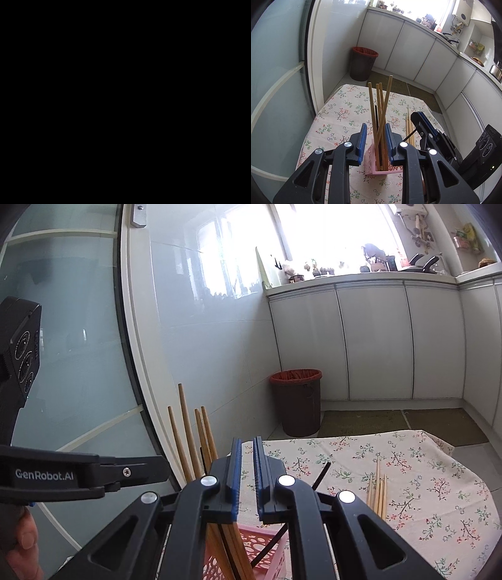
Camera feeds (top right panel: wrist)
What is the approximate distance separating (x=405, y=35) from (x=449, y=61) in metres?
0.66

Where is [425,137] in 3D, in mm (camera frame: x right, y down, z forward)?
(66, 46, 112)

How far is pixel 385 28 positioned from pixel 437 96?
110.5 centimetres

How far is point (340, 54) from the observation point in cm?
64.4

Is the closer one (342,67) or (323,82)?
(323,82)

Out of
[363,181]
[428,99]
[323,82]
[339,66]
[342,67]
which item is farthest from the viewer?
[428,99]

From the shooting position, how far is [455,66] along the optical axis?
0.85 meters

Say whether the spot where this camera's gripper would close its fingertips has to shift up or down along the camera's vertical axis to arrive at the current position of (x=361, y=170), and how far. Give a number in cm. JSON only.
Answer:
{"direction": "down", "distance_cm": 14.9}

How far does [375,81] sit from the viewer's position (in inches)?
40.89

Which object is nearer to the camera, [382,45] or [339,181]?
[339,181]

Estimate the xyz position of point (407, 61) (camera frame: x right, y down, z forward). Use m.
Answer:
(0.356, -0.481, 1.009)

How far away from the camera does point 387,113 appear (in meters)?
0.39

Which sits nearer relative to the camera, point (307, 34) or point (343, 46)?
point (307, 34)

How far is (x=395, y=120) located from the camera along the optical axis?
0.38 metres

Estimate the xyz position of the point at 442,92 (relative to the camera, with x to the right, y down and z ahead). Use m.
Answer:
(0.876, -0.133, 1.083)

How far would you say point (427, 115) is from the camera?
0.47 m

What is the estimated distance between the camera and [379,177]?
0.700 ft

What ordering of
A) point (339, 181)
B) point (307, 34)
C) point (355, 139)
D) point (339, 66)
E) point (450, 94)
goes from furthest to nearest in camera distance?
point (450, 94) → point (339, 66) → point (307, 34) → point (355, 139) → point (339, 181)

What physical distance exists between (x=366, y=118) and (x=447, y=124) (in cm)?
103.3

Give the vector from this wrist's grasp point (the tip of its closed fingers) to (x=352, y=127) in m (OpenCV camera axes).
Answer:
(-0.079, 0.047, 0.175)

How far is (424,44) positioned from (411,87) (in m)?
0.59

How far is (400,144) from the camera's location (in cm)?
7.9

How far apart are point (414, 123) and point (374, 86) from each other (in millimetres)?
842

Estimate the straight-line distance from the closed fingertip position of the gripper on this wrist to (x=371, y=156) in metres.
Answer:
0.09

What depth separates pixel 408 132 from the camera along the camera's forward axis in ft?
1.18

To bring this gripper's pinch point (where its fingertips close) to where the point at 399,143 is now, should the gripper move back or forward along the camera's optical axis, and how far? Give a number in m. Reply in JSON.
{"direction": "back", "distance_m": 0.051}

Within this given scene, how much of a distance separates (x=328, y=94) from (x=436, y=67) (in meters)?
1.22
